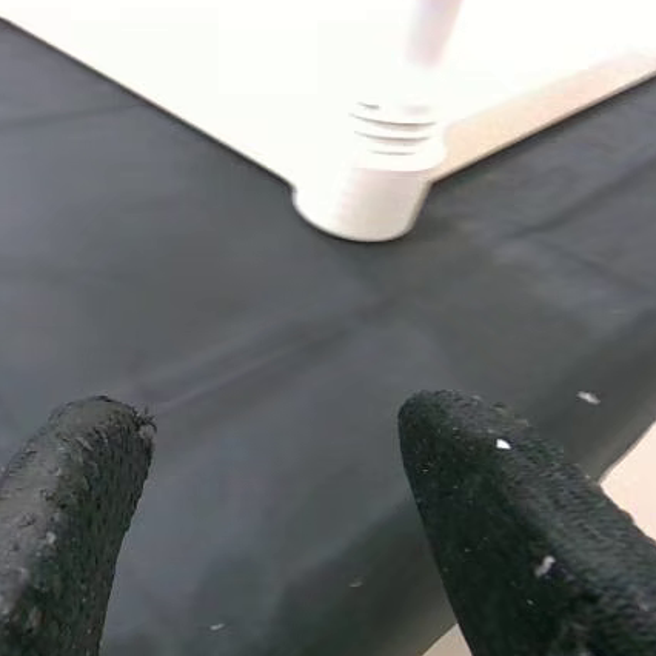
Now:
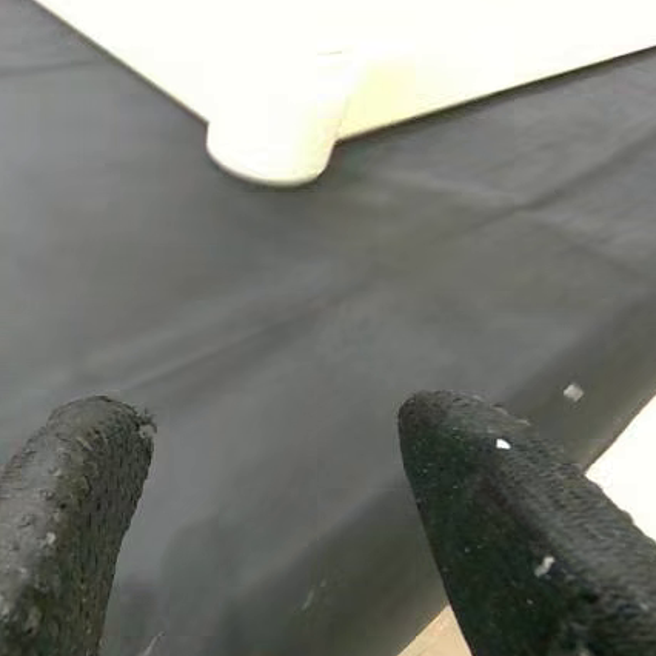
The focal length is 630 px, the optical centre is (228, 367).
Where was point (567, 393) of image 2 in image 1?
[582, 401]
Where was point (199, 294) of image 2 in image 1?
[240, 316]
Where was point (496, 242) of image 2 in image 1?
[514, 262]
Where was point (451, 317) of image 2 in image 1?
[474, 333]
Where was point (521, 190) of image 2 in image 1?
[536, 211]
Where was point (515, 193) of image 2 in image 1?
[530, 215]
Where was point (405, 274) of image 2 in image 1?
[429, 294]
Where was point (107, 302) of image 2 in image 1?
[157, 324]
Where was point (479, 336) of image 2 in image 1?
[500, 350]
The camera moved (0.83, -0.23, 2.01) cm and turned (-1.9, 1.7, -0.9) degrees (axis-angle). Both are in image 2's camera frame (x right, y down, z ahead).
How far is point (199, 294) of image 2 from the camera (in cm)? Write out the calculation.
Same point in image 1: (240, 316)
Lens distortion: small
With the camera's turn undone = (240, 316) rotated by (1.9, -1.7, 0.9) degrees = (222, 295)
Disparity in x = 222 - 199 = 23 px
Pixels from centre = 222 - 228 = -6 px
Depth = (focal length * move right - pixels from centre * move ahead) / disparity = (630 * 0.83 - (-6) * 2.01) / 23 = (522.9 - (-12.06)) / 23 = 534.96 / 23 = 23.3 cm
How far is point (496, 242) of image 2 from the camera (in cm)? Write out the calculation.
Same point in image 1: (514, 262)
Lens distortion: small
With the camera's turn undone = (514, 262) rotated by (1.9, -1.7, 0.9) degrees = (495, 246)
Disparity in y = 246 - 242 = 4 px, too small to triangulate
Estimated depth ~ 28.1 cm
